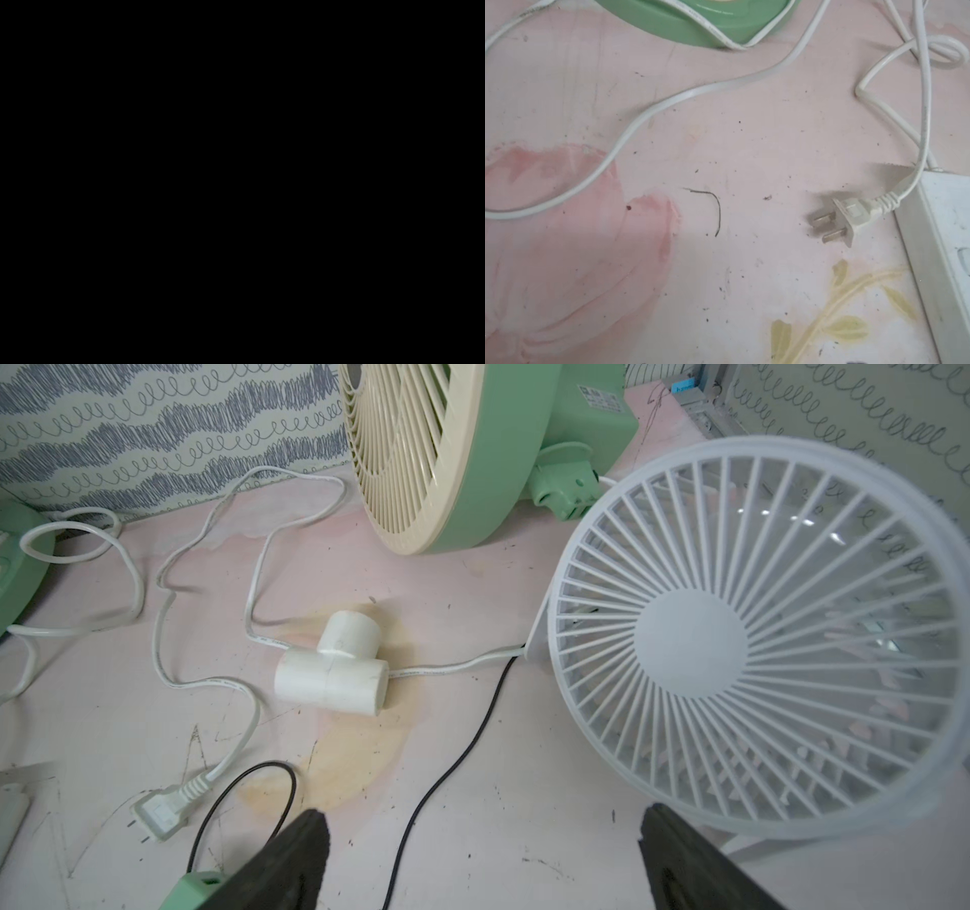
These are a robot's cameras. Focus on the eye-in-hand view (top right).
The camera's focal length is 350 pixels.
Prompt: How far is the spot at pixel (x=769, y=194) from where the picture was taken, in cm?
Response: ~22.7 cm.

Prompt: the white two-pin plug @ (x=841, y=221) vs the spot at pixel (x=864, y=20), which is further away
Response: The spot at pixel (x=864, y=20).

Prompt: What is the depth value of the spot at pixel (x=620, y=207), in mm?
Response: ~197 mm.

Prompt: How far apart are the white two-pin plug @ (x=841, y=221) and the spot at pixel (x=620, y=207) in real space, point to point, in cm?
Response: ~13.1 cm.

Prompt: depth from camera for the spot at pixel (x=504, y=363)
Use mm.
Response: ~150 mm.

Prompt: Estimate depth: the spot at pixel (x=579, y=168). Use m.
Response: ~0.202 m.

